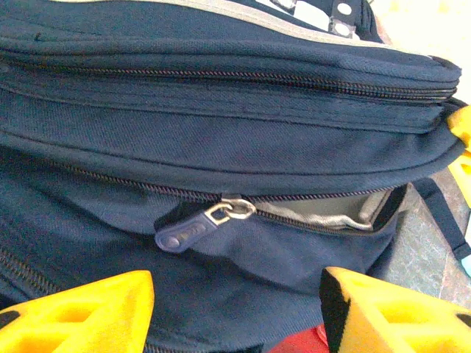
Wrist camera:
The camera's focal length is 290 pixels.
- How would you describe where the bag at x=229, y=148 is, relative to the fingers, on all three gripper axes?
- 0.2 cm left; 3.5 cm up; 3.2 cm forward
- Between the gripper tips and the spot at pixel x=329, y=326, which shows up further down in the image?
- the spot at pixel x=329, y=326
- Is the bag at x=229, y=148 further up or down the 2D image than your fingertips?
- up
